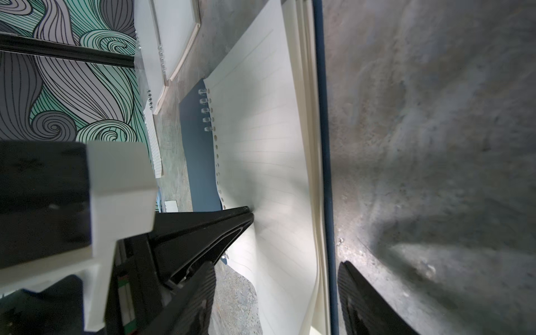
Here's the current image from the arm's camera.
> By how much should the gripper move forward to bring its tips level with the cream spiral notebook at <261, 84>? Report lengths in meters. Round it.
Something like 0.10 meters.
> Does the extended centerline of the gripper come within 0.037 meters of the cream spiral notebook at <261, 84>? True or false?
false
